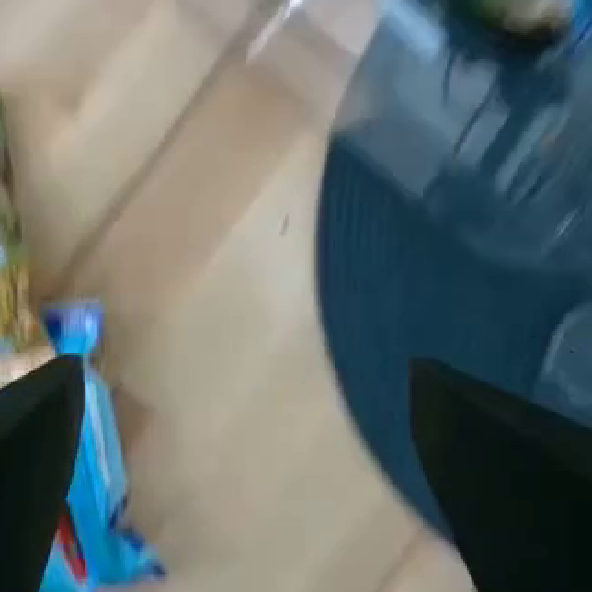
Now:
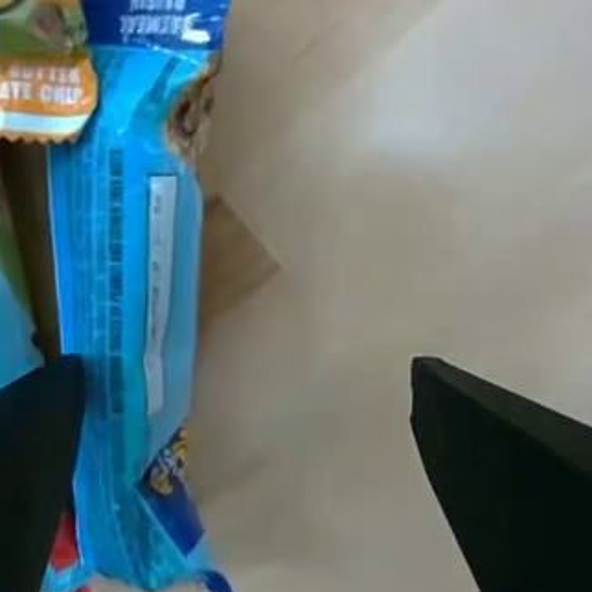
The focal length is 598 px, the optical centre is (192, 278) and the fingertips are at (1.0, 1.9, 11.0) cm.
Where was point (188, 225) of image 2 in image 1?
[105, 403]
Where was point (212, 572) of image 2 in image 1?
[155, 566]
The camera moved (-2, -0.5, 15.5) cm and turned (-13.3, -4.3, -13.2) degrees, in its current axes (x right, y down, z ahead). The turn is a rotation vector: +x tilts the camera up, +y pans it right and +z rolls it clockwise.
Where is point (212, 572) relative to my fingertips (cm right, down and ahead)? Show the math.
Same point in image 1: (155, 566)
Lens distortion: small
Without the rotation = (155, 566) rotated by (13.3, 4.3, 13.2) degrees = (156, 400)
Disparity in y = 400 − 572 = -172 px
Pixels from centre = 400 − 278 = 122 px
Depth = (focal length × move down − pixels from centre × move ahead) / disparity = (598 × (-0.5) − 122 × 15.5) / (-172) = (-299 − 1891) / (-172) = -2190 / (-172) = 12.7 cm
Right of the camera = (x − centre x) × depth / focal length = (212 − 192) × 12.7 / 598 = 0.4 cm
Down from the camera = (y − centre y) × depth / focal length = (572 − 278) × 12.7 / 598 = 6.2 cm
Offset = (right, down, depth) − fingertips = (0.4, 6.2, 12.7) − (1.0, 1.9, 11.0) = (-0.6, 4.3, 1.7) cm
Between the fingers? no
